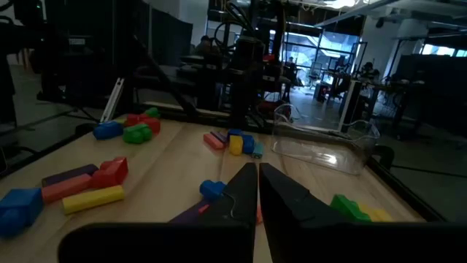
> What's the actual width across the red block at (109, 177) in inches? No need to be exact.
2 inches
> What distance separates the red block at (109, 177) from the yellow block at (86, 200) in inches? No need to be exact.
2 inches
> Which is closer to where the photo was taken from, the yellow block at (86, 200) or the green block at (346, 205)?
the yellow block
